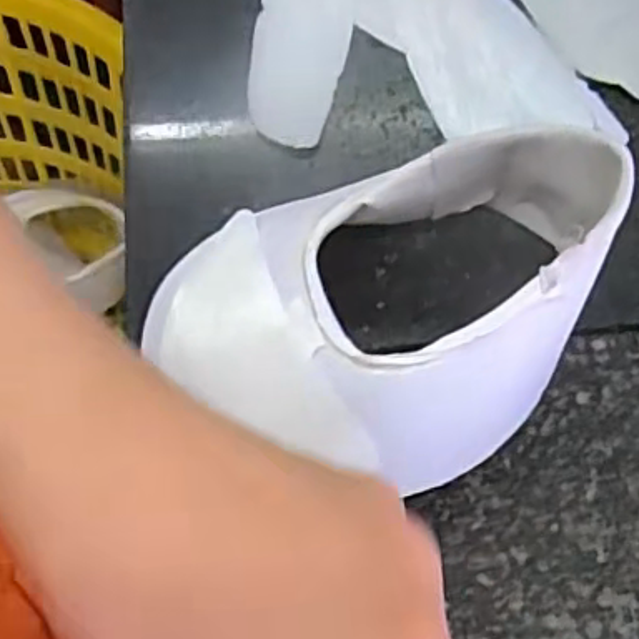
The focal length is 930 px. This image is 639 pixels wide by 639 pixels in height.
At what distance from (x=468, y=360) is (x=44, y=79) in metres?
0.586

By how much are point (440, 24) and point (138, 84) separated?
5.29 inches

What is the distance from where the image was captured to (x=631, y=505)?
1.007 feet

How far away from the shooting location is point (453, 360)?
0.958 feet

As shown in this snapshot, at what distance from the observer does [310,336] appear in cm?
31.4

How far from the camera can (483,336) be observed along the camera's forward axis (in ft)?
0.960

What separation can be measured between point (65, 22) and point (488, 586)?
0.571 metres

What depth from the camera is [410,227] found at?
1.191 ft

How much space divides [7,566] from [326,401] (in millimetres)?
207

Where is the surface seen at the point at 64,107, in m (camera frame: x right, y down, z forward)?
(-0.214, -0.180, 0.819)

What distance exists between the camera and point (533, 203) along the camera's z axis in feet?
1.174

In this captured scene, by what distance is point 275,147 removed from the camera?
38.6cm

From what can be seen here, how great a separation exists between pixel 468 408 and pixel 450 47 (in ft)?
0.608

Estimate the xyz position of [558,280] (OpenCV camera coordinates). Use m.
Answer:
(0.077, -0.013, 0.292)

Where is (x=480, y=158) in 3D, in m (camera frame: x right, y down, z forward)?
(0.058, -0.057, 0.330)

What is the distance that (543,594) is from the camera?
29.4 cm

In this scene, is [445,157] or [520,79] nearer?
[445,157]

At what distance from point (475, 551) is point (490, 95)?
0.649ft

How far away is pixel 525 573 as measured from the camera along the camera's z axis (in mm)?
297
